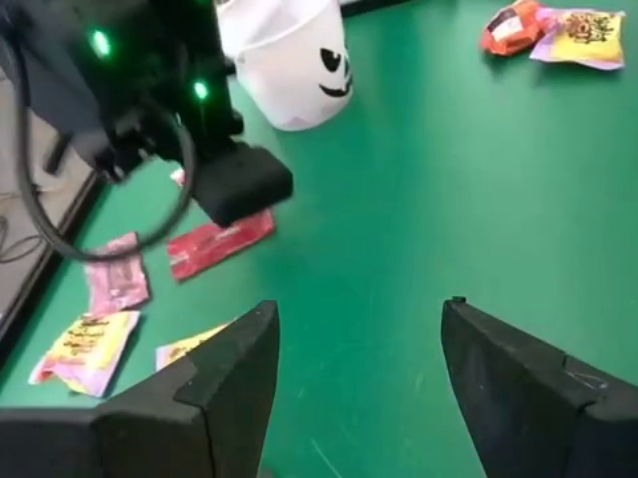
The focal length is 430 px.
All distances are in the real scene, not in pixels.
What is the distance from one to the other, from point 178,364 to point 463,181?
0.339m

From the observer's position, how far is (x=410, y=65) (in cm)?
49.1

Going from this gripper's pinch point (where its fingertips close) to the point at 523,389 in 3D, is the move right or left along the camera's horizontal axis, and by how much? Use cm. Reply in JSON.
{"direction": "right", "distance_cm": 2.3}

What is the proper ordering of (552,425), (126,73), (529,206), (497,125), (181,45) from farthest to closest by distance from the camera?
(497,125), (529,206), (181,45), (126,73), (552,425)

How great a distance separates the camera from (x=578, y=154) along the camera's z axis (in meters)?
0.345

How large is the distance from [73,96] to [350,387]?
242mm

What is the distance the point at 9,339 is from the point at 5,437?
0.502 meters

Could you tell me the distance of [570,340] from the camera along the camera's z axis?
0.267 m

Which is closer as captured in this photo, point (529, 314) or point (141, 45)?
point (141, 45)

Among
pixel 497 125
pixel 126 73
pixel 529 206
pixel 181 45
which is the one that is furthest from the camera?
pixel 497 125

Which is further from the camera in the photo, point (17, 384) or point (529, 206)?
point (17, 384)

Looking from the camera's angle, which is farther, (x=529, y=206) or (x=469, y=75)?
(x=469, y=75)

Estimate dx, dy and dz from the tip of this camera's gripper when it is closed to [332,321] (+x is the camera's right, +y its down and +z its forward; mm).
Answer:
(0, 44, 223)

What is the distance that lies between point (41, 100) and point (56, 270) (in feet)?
1.038

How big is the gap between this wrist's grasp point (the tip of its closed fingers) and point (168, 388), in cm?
5.7

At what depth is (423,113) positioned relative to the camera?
43.6cm

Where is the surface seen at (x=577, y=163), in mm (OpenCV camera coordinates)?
(206, -60, 340)

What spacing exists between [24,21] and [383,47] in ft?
1.373

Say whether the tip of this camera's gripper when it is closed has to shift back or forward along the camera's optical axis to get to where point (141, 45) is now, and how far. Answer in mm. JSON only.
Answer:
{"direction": "forward", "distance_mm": 111}

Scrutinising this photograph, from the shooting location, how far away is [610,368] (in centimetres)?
25.1

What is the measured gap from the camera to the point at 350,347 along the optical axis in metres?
0.315

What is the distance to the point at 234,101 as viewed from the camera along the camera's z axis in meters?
0.574

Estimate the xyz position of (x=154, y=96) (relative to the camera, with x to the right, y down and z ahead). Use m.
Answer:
(-0.099, -0.086, 0.260)

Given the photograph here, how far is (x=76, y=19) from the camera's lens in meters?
0.189

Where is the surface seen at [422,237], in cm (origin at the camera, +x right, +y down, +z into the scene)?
(8.4, -0.2, 34.9)

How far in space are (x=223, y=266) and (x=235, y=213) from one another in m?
0.140

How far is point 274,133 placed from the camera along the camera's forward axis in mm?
502
